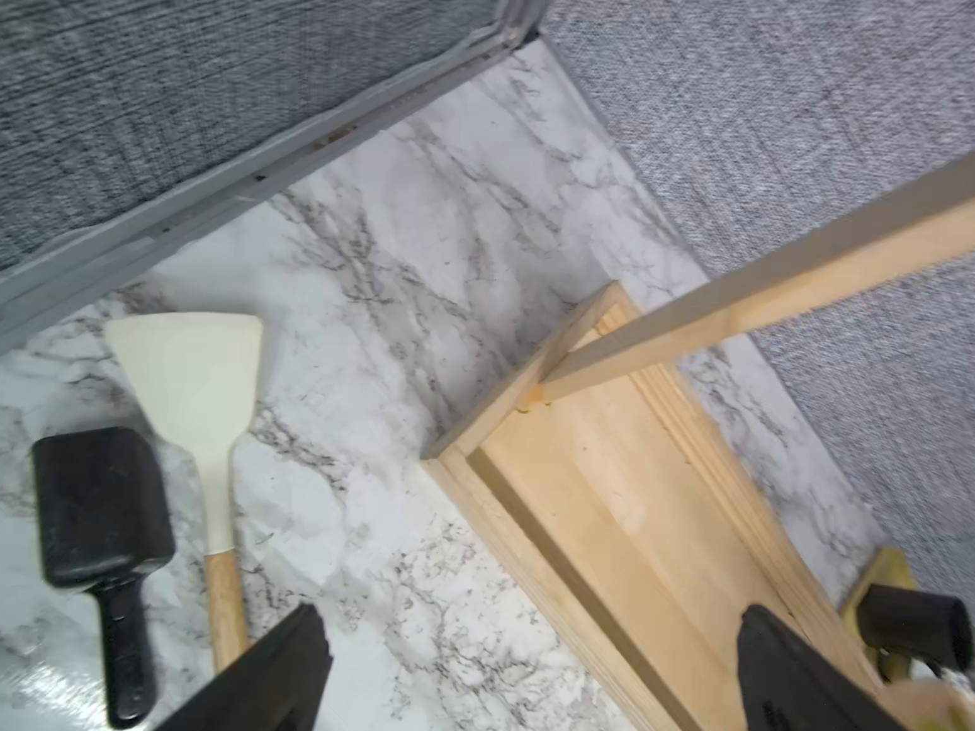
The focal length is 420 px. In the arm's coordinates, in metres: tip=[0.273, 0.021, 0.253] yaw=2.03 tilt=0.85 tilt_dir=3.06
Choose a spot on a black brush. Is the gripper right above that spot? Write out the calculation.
Black brush: pixel (95, 505)
Going straight down, the gripper lands at: (352, 532)
Gap right in the picture ≈ -0.131 m
Gap up in the picture ≈ 0.022 m
Picture right, in the arm's axes = (cos(yaw), sin(yaw)) = (cos(2.03), sin(2.03)) = (-0.443, 0.896)
Picture up, in the arm's axes = (-sin(yaw), cos(yaw)) = (-0.896, -0.443)
Move = gap right · picture right + gap up · picture up = -0.131 · (-0.443, 0.896) + 0.022 · (-0.896, -0.443) = (0.038, -0.127) m
Goal = tip + move = (0.273, 0.021) + (0.038, -0.127) = (0.311, -0.106) m
Length of the move = √(0.038² + (-0.127)²) = 0.133 m
Lined up (within 0.02 m)? 0.133 ≥ 0.02, so no
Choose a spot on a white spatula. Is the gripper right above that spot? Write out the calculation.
White spatula: pixel (192, 379)
Going straight down, the gripper lands at: (352, 532)
Gap right in the picture ≈ -0.099 m
Gap up in the picture ≈ 0.088 m
Picture right, in the arm's axes = (cos(yaw), sin(yaw)) = (cos(2.03), sin(2.03)) = (-0.443, 0.896)
Picture up, in the arm's axes = (-sin(yaw), cos(yaw)) = (-0.896, -0.443)
Move = gap right · picture right + gap up · picture up = -0.099 · (-0.443, 0.896) + 0.088 · (-0.896, -0.443) = (-0.035, -0.128) m
Goal = tip + move = (0.273, 0.021) + (-0.035, -0.128) = (0.238, -0.107) m
Length of the move = √((-0.035)² + (-0.128)²) = 0.133 m
Lined up (within 0.02 m)? 0.133 ≥ 0.02, so no
